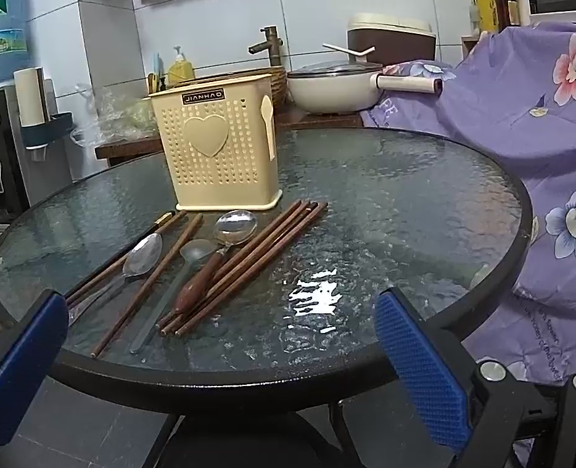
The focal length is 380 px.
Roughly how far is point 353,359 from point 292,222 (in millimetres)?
208

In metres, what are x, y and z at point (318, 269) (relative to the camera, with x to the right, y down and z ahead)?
(0.027, 0.031, 0.330)

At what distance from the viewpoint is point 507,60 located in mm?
869

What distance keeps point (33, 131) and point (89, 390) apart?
3.100 ft

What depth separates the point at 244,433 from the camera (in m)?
0.273

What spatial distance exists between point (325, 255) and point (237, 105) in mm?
192

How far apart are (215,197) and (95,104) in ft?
2.773

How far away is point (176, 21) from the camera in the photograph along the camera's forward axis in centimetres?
126.7

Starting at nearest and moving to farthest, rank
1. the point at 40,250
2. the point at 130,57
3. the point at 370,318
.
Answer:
the point at 370,318, the point at 40,250, the point at 130,57

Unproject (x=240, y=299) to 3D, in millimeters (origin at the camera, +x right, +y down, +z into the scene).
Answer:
(-36, 52, 298)

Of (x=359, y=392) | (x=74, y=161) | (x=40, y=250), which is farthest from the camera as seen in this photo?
(x=74, y=161)

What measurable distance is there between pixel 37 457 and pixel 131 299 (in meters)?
0.942

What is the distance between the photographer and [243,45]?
1303mm

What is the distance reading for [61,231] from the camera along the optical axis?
1.489 ft

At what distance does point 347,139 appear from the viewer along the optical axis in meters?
0.753

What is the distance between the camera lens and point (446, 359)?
3.28 inches

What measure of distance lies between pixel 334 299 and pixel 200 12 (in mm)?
1361

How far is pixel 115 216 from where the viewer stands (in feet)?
1.628

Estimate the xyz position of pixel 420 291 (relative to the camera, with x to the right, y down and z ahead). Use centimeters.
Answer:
(10.4, 4.7, 28.2)

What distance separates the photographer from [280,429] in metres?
0.283

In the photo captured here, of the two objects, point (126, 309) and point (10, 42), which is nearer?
point (126, 309)

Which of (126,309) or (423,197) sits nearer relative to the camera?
(126,309)

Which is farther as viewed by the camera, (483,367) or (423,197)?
(423,197)
